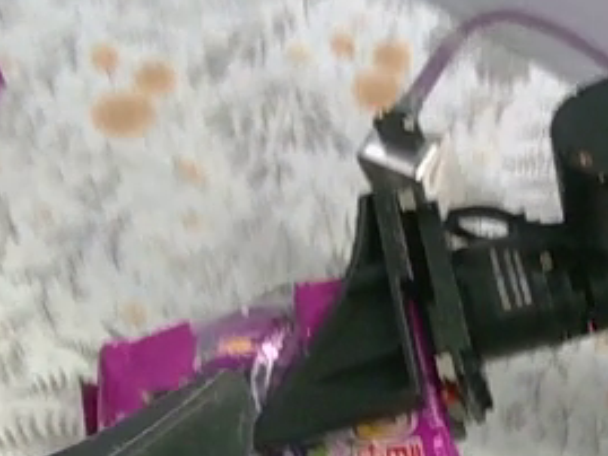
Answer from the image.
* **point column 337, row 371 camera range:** 42 cm
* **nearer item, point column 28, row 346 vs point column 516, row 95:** Point column 28, row 346
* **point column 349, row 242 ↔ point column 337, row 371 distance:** 25 cm
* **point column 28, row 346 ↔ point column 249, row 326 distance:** 20 cm
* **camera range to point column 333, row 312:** 44 cm
